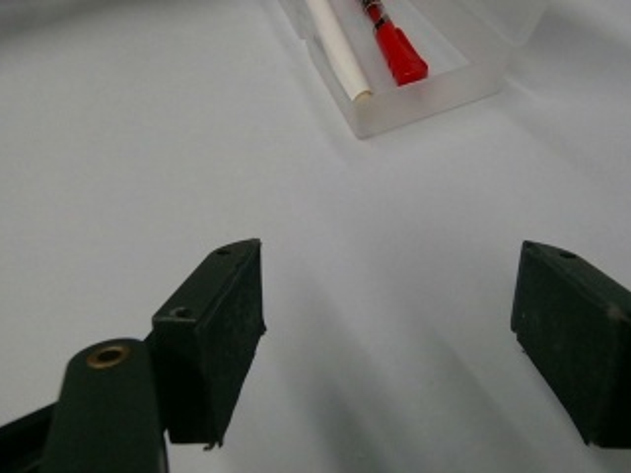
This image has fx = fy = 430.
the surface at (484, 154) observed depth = 0.163 m
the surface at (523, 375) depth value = 0.113 m
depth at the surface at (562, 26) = 0.200 m
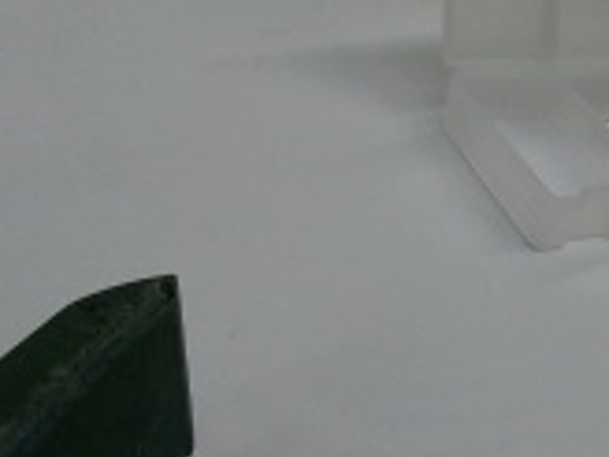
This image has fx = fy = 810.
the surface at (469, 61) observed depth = 0.275 m
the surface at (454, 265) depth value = 0.226 m
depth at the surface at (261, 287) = 0.213 m
